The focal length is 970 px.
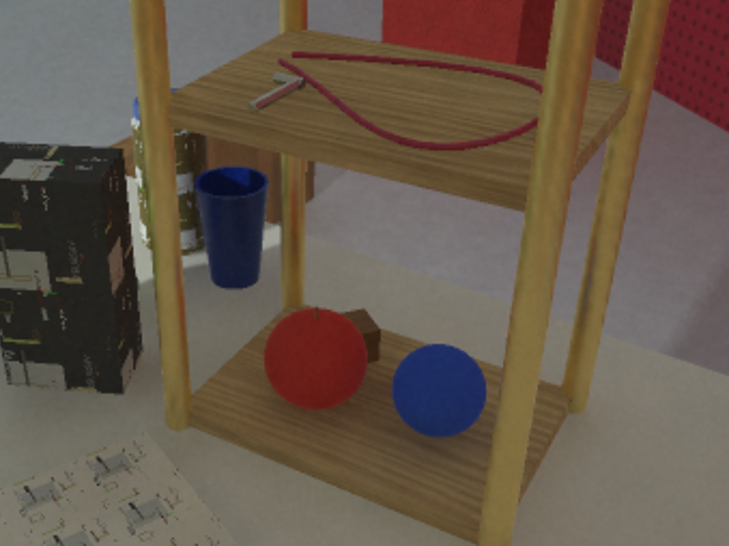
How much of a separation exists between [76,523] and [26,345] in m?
0.175

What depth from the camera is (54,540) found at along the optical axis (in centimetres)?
61.0

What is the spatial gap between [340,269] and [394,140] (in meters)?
0.392

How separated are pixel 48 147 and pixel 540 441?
1.382 ft

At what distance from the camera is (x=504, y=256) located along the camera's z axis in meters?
2.747

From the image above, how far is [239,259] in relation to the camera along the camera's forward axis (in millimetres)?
878

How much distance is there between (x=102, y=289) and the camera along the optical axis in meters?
0.706

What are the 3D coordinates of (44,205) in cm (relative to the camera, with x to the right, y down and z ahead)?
(-22.7, -4.8, 67.1)

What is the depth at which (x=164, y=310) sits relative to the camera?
2.193 feet

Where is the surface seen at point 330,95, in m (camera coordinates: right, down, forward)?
(-0.021, -0.110, 0.603)

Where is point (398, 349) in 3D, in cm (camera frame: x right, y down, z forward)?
(2.8, 6.3, 80.4)

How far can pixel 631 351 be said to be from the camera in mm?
842

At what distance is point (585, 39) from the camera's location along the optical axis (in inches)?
17.96

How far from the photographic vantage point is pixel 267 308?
873mm

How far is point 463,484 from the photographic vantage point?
0.674 meters
